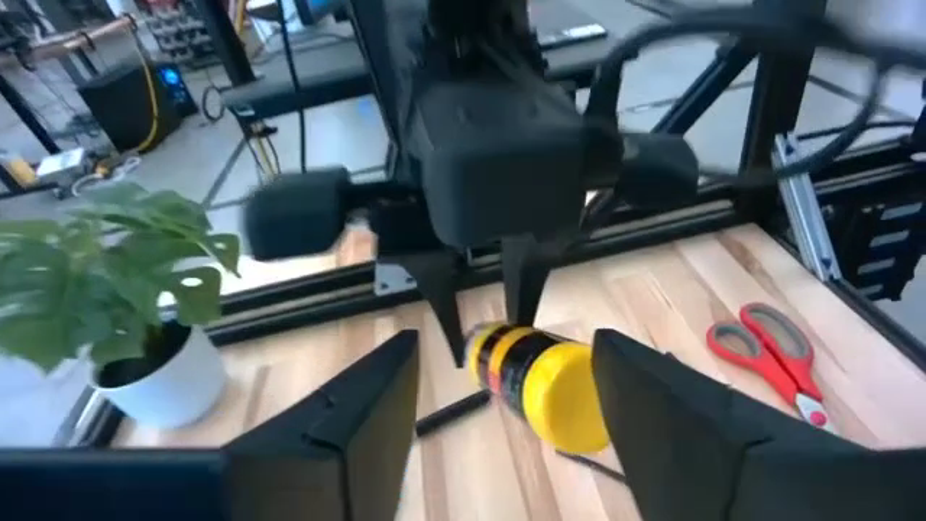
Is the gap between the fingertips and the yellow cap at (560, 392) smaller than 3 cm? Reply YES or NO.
NO.
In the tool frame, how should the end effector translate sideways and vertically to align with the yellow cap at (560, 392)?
Right 1.9 cm and down 3.4 cm.
